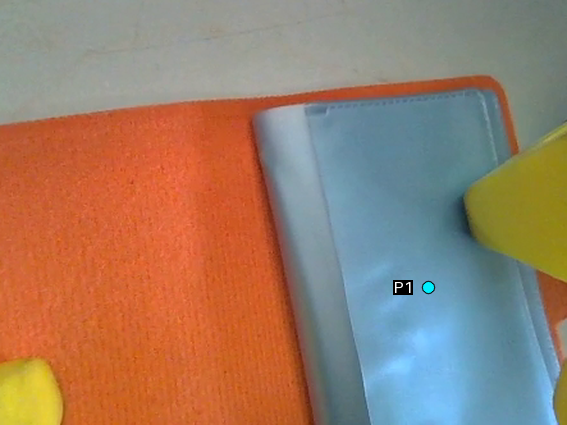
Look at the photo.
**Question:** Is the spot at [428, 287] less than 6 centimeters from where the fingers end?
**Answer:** yes

